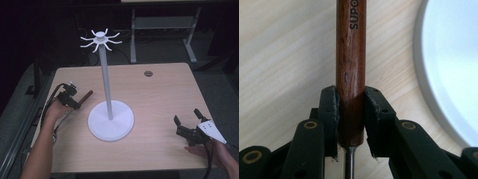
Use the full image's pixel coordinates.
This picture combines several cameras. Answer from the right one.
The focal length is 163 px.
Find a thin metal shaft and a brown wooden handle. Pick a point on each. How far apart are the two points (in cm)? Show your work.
Thin metal shaft: pixel (349, 165), depth ≈ 9.0 cm
Brown wooden handle: pixel (350, 71), depth ≈ 8.9 cm
Offset in the image plane ≈ 5.2 cm
Depth offset = 9.0 - 8.9 = 0.1 cm
Straight-line distance = √(offset in the image plane² + depth offset²) = √(5.2² + 0.1²) = 5.2 cm
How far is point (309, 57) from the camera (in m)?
0.139
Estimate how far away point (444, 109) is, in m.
0.124
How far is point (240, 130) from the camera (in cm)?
13.3
